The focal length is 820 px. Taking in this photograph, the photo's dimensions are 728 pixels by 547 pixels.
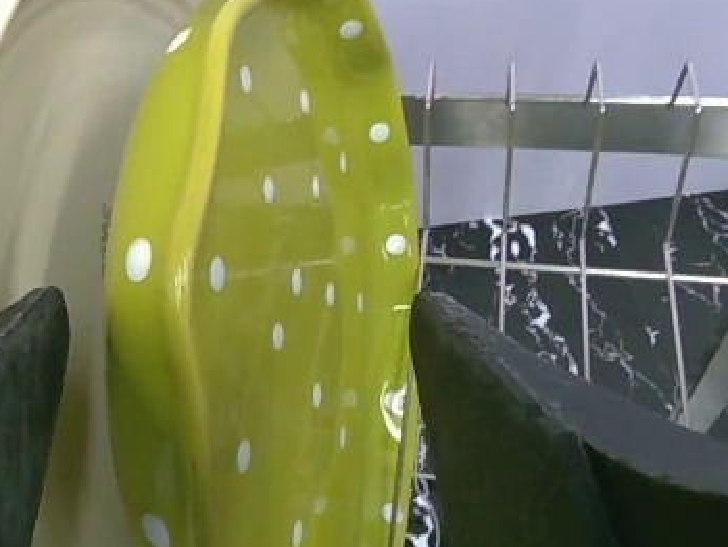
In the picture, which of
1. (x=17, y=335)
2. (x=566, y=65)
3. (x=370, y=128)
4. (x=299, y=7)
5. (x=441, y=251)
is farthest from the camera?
(x=441, y=251)

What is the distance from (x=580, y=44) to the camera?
0.589m

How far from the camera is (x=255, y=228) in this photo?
19.1 centimetres

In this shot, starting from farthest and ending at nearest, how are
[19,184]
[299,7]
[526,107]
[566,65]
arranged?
[566,65], [526,107], [299,7], [19,184]

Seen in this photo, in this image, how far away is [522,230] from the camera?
0.734 m

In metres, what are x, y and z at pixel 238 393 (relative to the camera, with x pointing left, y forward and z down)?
(0.028, 0.184, 0.027)

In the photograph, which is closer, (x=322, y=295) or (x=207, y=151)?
(x=207, y=151)

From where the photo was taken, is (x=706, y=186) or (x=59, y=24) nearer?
(x=59, y=24)

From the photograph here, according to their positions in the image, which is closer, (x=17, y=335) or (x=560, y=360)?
(x=17, y=335)

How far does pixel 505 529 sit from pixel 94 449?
10.1 cm

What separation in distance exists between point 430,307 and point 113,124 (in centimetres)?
9.7

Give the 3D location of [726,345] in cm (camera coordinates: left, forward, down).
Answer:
(-17.3, 42.0, 3.4)

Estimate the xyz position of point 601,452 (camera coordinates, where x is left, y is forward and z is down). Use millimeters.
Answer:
(-22, 81, 17)

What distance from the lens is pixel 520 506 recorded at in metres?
0.099

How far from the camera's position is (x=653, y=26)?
1.914 feet

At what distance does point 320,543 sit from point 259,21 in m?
0.141

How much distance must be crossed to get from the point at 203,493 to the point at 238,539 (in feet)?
0.151

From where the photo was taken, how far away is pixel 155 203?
0.132 meters

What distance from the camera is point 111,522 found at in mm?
176

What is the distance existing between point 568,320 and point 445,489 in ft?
1.858

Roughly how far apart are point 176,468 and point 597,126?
0.790 ft

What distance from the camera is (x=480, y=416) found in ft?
0.374

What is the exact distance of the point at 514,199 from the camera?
728 mm
